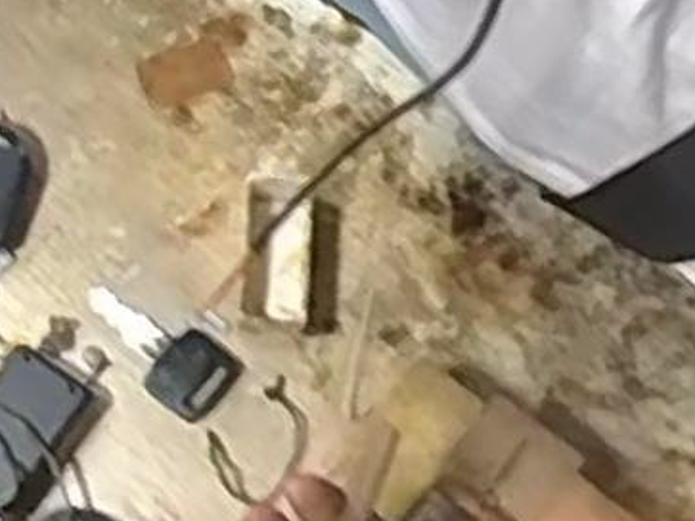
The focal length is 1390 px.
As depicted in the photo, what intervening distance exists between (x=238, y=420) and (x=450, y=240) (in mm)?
89

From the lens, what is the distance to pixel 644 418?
440 millimetres

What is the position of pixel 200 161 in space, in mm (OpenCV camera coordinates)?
(-48, -32, 449)

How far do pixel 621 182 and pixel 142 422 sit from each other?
156 mm

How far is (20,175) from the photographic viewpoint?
43.8 cm

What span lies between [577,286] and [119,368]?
0.475 ft

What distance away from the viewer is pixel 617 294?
45.1 cm

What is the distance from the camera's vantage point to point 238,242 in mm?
439

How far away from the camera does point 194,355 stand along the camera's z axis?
1.404 ft

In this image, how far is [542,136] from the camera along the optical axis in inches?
14.89

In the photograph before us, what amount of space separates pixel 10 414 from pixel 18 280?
0.047 m

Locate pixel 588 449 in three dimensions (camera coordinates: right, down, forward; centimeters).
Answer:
(7.1, 5.6, 43.7)

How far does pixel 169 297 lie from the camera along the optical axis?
433 millimetres

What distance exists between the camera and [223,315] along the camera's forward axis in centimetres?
43.3

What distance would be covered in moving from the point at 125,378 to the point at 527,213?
138 millimetres

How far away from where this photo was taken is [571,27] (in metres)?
0.335

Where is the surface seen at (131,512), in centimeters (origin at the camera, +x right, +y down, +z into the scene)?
(-6.5, 7.5, 41.6)
